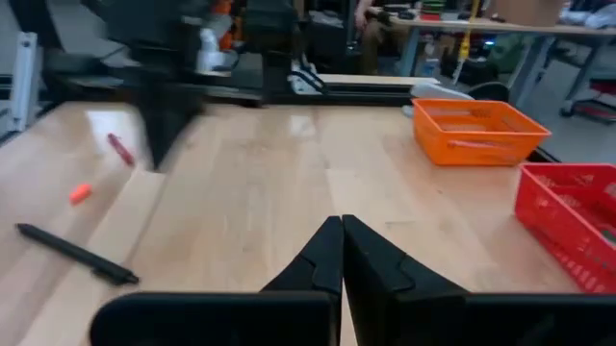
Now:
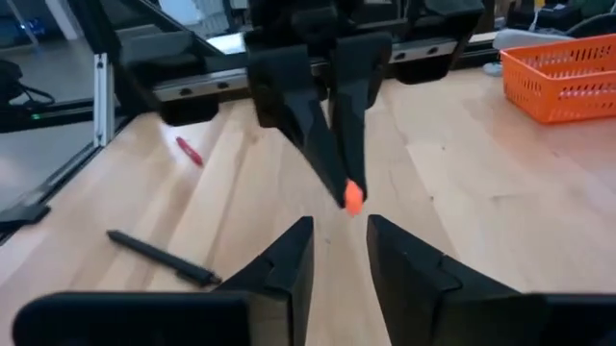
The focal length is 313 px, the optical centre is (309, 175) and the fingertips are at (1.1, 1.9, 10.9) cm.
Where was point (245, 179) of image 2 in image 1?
[175, 185]
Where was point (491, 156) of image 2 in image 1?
[393, 187]
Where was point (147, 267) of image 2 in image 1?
[62, 264]
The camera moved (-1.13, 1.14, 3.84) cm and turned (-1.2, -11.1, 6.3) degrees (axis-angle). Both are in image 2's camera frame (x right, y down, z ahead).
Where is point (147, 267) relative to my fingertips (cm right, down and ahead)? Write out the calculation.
Match in image 1: (62, 264)
Lens distortion: small, but the shift is too small to rely on once the turn is undone
Depth by eye: about 25.5 cm
Right of the camera = (x - centre x) * depth / focal length = (147 - 309) * 25.5 / 313 = -13.2 cm
Down from the camera = (y - centre y) * depth / focal length = (267 - 175) * 25.5 / 313 = 7.5 cm
From the fingertips = (right, down, depth) - fingertips = (-13.2, 7.5, 25.5) - (1.1, 1.9, 10.9) = (-14.3, 5.6, 14.6) cm
Would the fingertips close on that exact spot? no
